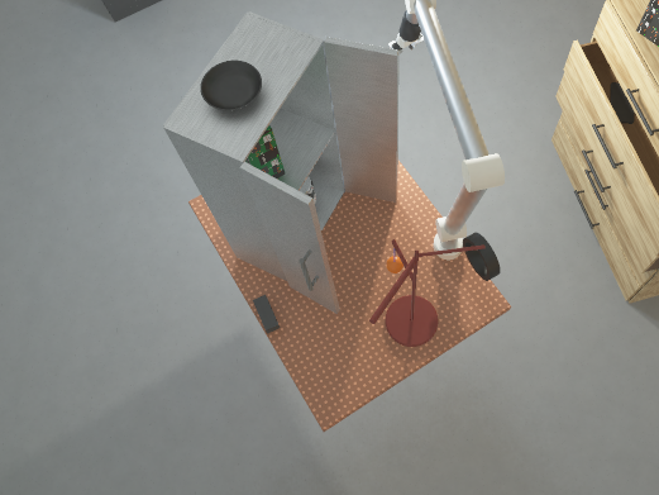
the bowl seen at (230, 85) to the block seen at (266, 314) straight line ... 0.64 m
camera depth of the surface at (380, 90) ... 1.35 m
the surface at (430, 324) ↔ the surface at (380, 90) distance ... 0.61 m
